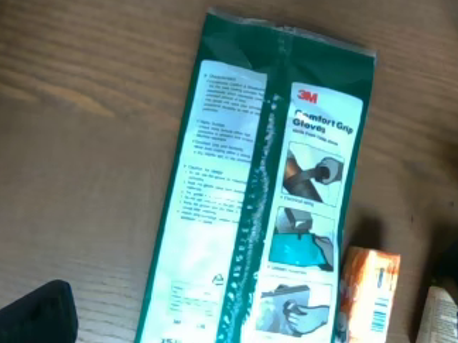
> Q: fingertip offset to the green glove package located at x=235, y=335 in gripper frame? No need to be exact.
You'd move 2 cm to the left, 18 cm down and 15 cm forward.
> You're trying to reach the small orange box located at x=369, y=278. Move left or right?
From what I can see, right.
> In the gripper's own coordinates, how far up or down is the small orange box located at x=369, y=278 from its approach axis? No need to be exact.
The up/down offset of the small orange box located at x=369, y=278 from the tool axis, in the gripper frame, is 15 cm down.
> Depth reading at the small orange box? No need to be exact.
The camera is 32 cm from the small orange box.
